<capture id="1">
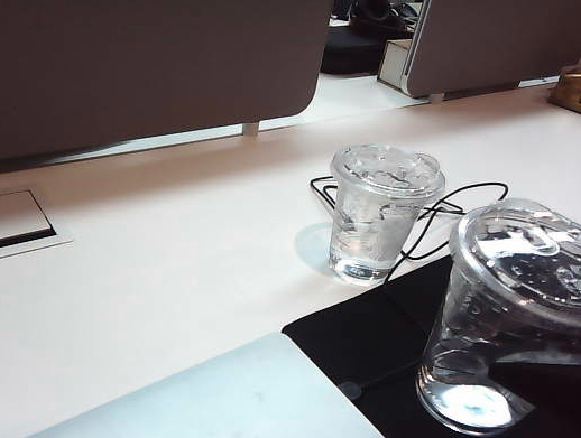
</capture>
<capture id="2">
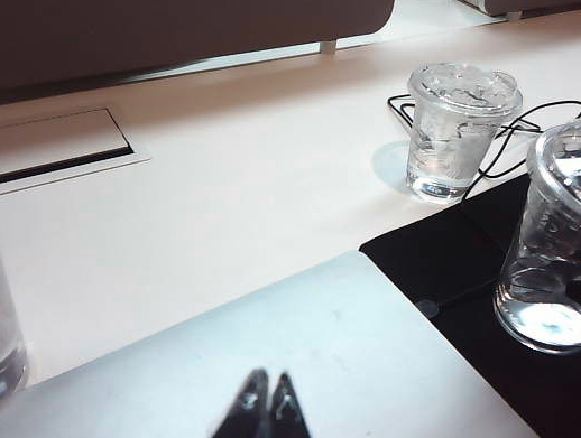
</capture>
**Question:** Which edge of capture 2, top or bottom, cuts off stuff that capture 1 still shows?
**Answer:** Top

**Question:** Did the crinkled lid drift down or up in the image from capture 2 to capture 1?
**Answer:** Down

